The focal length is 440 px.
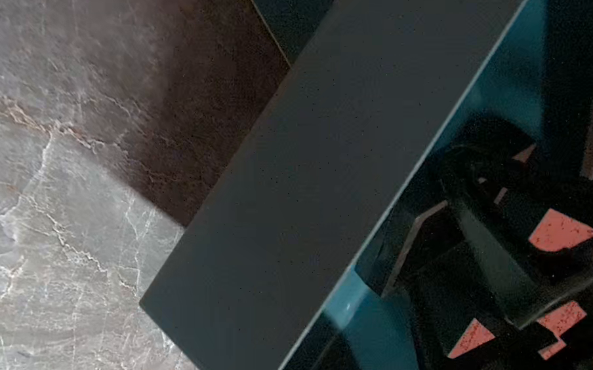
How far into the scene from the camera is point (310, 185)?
14.7 cm

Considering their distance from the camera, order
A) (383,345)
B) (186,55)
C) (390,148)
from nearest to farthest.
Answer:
(390,148)
(186,55)
(383,345)

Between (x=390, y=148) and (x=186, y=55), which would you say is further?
(x=186, y=55)

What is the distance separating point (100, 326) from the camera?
0.207 metres

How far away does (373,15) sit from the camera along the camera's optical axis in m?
0.166

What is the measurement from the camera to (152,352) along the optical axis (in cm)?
24.6

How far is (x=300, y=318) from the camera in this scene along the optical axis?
0.129 m

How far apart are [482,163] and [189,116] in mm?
133

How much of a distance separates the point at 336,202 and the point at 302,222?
1.1cm

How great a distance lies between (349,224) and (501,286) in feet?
0.231

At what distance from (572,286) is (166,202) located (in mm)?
166

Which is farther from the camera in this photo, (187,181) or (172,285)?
(187,181)

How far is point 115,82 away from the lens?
0.616 feet

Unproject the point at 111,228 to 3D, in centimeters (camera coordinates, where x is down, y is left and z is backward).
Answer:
(2.0, 9.0, -20.1)

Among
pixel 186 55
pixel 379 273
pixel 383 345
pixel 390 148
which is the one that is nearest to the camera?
pixel 390 148

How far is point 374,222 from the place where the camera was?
134mm

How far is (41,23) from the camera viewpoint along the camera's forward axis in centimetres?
15.5

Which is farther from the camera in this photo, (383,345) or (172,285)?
(383,345)

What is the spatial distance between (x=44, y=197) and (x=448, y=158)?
173mm

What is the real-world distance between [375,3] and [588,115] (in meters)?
0.134

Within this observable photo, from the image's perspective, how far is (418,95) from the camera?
0.480ft

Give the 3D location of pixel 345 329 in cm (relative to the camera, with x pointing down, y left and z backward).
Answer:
(9.0, -3.0, -30.4)

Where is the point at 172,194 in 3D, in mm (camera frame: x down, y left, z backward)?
(5, 67, -232)
